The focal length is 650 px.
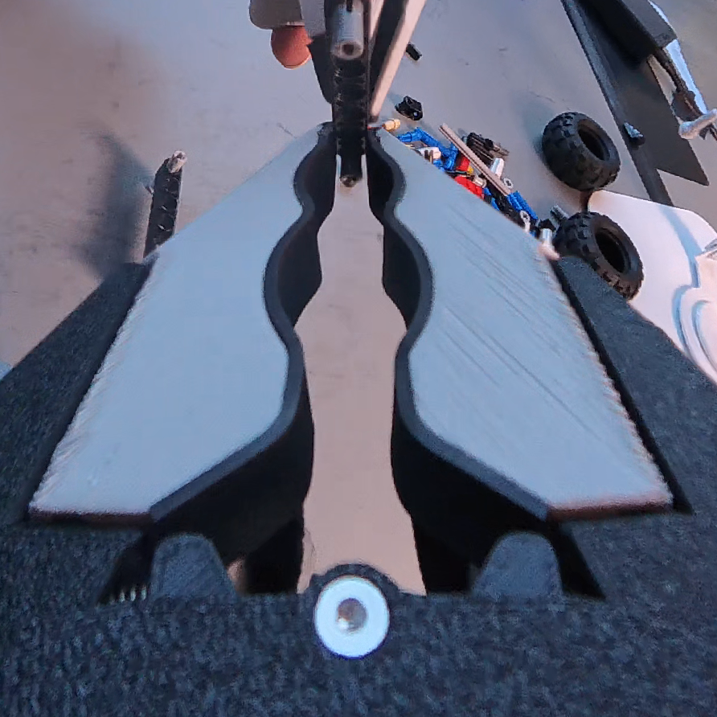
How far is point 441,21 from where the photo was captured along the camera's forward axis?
402 mm

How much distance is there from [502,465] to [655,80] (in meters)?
0.635

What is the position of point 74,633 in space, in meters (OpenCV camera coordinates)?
(-0.022, 0.020, 0.057)

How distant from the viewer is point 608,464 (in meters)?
0.072

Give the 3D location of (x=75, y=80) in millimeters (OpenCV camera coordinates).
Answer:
(-110, -108, 234)

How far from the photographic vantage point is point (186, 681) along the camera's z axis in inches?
2.18

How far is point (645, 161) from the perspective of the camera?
19.42 inches

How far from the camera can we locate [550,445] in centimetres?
7.4

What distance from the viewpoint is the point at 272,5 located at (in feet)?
0.584

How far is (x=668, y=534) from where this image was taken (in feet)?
0.221

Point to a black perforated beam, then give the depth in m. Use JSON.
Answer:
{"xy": [351, 102], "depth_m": 0.116}

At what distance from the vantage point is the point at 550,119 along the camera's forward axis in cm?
43.2

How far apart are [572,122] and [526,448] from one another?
0.380 meters
